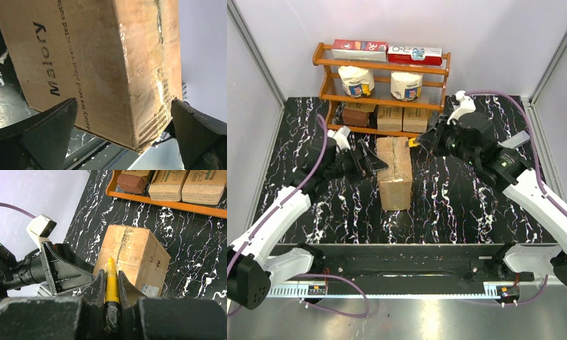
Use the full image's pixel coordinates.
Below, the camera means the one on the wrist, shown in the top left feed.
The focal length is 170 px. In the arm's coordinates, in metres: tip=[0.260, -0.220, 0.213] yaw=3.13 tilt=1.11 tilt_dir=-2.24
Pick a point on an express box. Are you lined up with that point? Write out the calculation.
Express box: pixel (93, 55)
Going straight down, the gripper lands at: (123, 100)
Error right in the picture ≈ -0.021 m
Error up in the picture ≈ 0.039 m
Picture right, in the arm's axes = (cos(yaw), sin(yaw)) = (cos(3.13), sin(3.13)) = (-1.000, 0.012)
Picture up, in the arm's axes = (-sin(yaw), cos(yaw)) = (-0.012, -1.000)
Move = error right × picture right + error up × picture up = -0.021 × (-1.000, 0.012) + 0.039 × (-0.012, -1.000) = (0.021, -0.039) m
Target = tip + move = (0.260, -0.220) + (0.021, -0.039) = (0.281, -0.259) m
Distance to move = √(0.021² + (-0.039)²) = 0.044 m
Lined up (within 0.02 m)? 0.044 ≥ 0.02, so no
